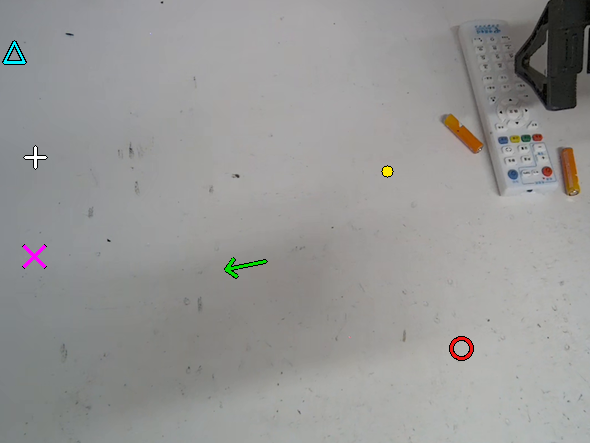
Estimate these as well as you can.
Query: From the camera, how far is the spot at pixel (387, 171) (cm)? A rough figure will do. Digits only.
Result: 33
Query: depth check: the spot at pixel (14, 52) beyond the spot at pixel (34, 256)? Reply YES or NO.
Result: YES
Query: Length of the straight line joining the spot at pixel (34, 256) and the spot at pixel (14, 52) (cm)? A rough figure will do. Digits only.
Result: 22
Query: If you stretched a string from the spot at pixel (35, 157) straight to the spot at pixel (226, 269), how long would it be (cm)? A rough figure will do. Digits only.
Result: 20
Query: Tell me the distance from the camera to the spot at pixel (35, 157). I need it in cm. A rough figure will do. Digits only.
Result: 38
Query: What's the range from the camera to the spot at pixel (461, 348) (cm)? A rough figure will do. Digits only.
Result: 26
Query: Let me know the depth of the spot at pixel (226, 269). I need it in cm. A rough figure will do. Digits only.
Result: 31
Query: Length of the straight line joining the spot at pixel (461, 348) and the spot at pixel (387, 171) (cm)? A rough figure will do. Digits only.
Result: 16
